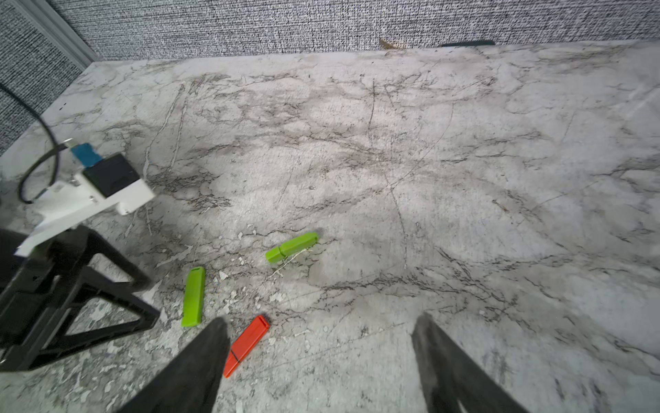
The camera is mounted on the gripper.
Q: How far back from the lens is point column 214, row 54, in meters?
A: About 0.555 m.
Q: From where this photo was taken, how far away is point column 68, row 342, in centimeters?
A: About 16.9 cm.
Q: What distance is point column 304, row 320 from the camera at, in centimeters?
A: About 24.1 cm.
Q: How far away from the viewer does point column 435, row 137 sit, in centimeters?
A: About 32.8 cm.
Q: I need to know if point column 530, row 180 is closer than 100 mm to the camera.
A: No.
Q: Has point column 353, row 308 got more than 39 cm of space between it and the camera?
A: No.
